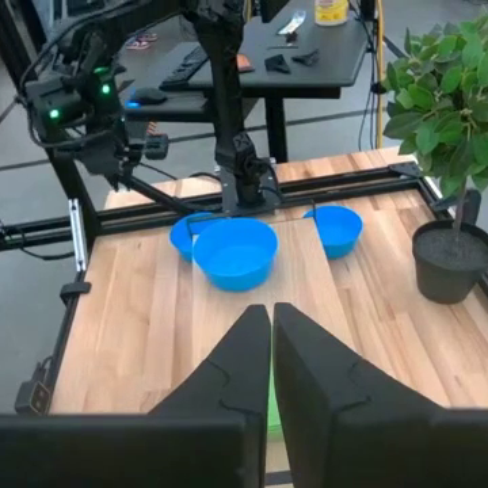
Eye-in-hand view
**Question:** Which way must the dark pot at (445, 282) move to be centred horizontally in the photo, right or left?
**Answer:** Left.

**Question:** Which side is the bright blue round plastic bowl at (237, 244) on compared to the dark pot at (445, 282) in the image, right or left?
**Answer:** Left.

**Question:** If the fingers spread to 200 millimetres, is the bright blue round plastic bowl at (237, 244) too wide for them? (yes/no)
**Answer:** No.

